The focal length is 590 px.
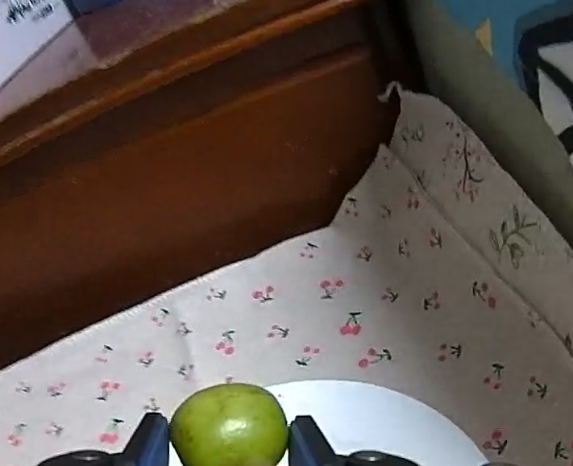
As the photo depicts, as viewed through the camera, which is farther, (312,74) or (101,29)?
(101,29)

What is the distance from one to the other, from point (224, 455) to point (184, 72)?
257 mm

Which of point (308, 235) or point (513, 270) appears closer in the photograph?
point (513, 270)

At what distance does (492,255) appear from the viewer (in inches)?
10.79

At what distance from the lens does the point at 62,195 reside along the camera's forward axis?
38.7 centimetres

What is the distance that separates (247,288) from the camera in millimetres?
389

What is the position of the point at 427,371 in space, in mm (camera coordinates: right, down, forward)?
(73, 69, 295)

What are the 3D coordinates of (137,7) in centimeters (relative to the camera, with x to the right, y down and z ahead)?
(-11.9, -18.9, 46.3)

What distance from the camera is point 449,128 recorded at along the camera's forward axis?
310 mm

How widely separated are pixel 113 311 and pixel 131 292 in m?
0.026

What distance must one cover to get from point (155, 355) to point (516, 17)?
28.7 centimetres

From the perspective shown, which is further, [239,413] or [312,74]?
[312,74]

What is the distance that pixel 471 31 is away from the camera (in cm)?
24.2

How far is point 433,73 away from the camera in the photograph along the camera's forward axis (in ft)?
1.132

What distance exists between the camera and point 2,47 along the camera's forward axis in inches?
17.81

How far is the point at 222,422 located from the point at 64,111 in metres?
0.269

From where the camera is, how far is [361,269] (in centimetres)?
36.9

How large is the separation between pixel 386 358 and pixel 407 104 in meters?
0.151

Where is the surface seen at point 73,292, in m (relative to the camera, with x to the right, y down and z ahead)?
(-0.161, 0.044, 0.434)

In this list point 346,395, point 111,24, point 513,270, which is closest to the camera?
point 513,270

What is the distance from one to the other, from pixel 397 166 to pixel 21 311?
11.97 inches

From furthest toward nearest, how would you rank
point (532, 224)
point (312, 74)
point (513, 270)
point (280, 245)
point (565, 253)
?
point (280, 245)
point (312, 74)
point (513, 270)
point (532, 224)
point (565, 253)

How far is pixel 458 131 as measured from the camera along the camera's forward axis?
30.0 centimetres
